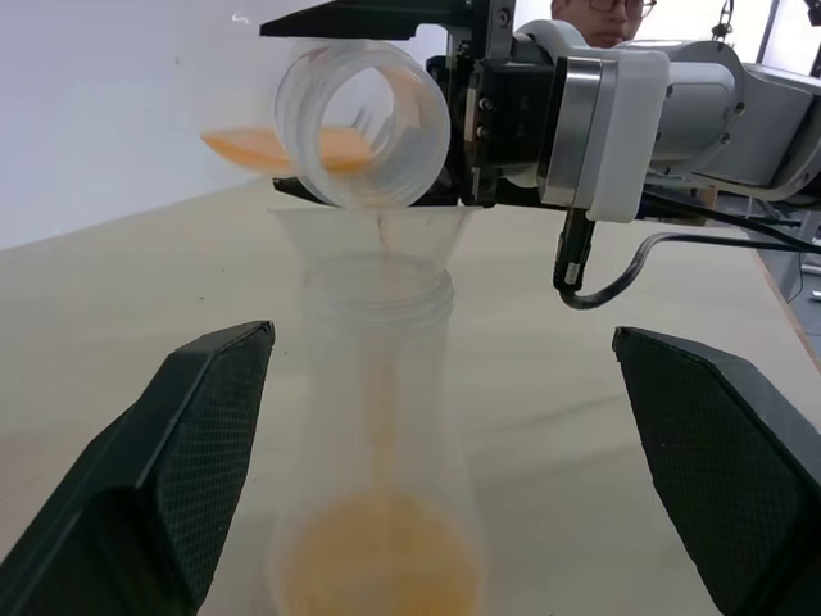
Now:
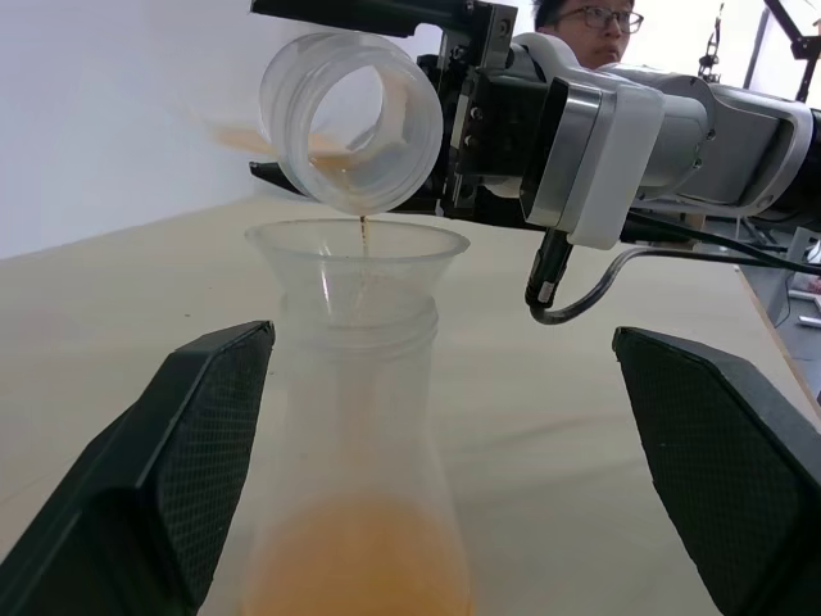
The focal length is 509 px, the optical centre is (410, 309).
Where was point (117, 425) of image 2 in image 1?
on the gripper
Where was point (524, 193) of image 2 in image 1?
[540, 178]
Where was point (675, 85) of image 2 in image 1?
[695, 51]
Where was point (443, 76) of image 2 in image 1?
moved
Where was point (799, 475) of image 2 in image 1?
on the gripper
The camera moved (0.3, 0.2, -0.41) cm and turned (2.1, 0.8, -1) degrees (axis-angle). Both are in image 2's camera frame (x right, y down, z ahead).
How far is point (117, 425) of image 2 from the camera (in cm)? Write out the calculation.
Same point in image 1: it moves with the camera, so can't triangulate
Depth ~ 6.3 cm
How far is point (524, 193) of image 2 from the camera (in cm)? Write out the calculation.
Same point in image 1: (540, 178)
Lens distortion: small
Corrected for the turn = (540, 178) rotated by (-2.1, -0.8, 1) degrees = (533, 200)
Disparity in x = 533 - 524 = 9 px, too small to triangulate
Depth ~ 17.2 cm
